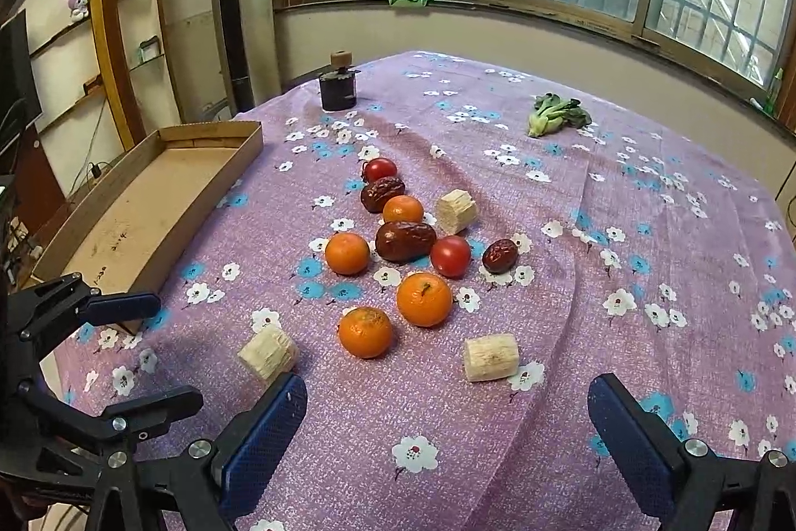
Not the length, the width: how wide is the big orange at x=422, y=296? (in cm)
My estimate is 4 centimetres.
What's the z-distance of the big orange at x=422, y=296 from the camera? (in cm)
It's about 22 centimetres away.
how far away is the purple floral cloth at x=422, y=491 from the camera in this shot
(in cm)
I'd estimate 16 centimetres.
